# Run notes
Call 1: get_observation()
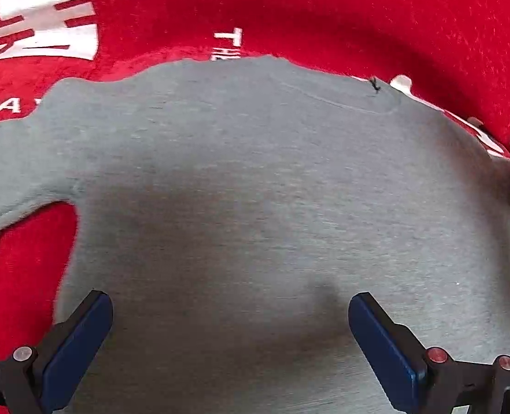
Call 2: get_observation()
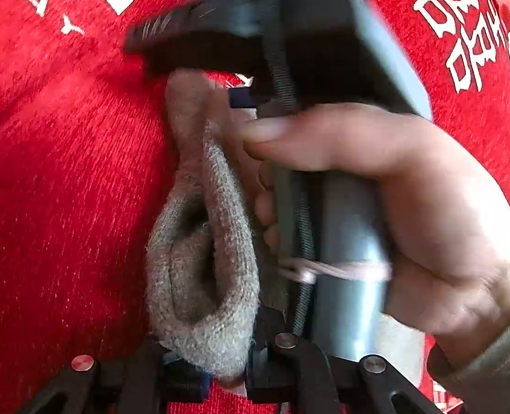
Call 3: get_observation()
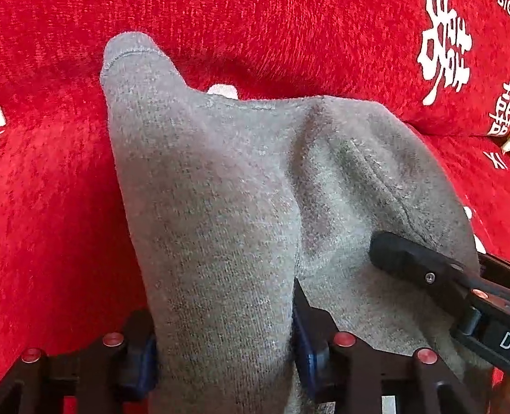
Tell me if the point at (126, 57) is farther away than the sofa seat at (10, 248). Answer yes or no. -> No.
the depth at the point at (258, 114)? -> 6.7 inches.
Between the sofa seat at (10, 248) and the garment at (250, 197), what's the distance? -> 6.7 inches.
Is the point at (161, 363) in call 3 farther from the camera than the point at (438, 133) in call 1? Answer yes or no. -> No.
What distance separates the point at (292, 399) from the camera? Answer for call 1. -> 4.1 inches.
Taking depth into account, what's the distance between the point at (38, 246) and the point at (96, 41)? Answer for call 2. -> 8.1 inches.
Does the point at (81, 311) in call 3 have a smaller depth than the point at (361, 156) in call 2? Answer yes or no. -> No.
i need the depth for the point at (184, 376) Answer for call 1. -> 4.0 inches.
